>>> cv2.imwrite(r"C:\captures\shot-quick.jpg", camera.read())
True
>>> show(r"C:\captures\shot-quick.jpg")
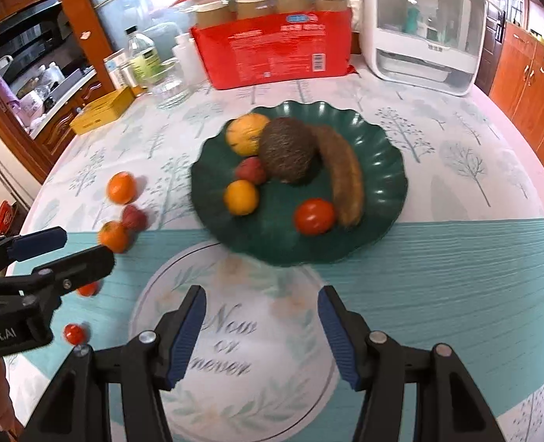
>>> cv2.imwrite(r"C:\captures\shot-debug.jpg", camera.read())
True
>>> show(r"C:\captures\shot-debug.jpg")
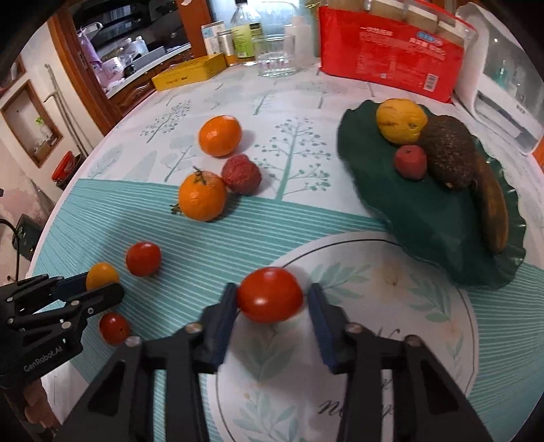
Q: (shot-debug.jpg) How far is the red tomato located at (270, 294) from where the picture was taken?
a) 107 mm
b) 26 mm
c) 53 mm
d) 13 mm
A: a) 107 mm
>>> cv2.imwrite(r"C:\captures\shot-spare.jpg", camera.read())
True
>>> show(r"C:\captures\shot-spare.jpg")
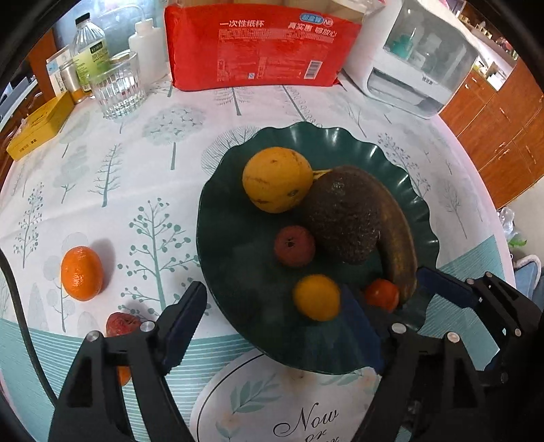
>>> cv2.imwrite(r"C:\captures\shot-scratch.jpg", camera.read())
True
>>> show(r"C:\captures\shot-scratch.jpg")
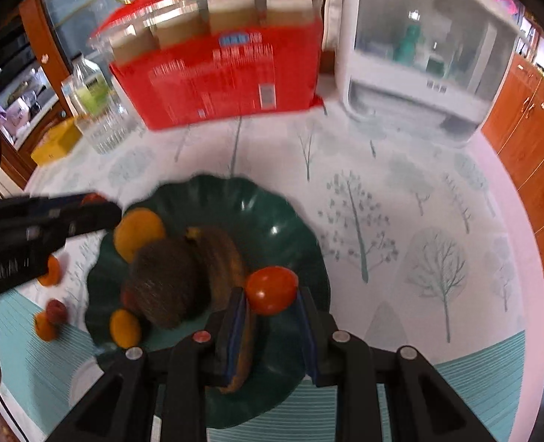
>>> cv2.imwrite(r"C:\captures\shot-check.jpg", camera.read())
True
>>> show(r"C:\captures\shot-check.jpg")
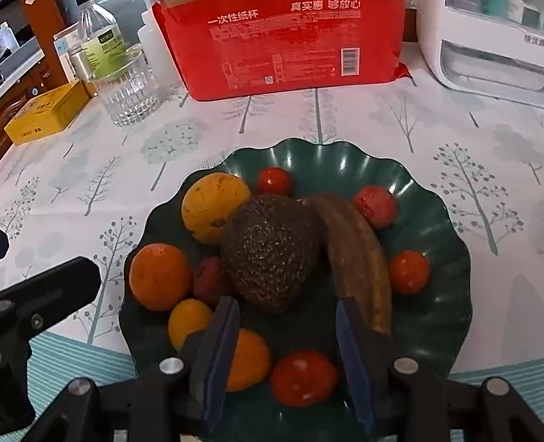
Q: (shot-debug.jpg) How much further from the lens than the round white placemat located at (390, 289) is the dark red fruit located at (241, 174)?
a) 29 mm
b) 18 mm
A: a) 29 mm
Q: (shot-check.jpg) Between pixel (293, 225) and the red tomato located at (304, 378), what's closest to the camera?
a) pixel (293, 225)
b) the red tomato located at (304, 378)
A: b) the red tomato located at (304, 378)
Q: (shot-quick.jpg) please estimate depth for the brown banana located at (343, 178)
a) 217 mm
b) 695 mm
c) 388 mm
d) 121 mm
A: a) 217 mm
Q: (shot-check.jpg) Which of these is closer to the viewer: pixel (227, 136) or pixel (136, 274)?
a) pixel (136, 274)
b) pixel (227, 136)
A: a) pixel (136, 274)
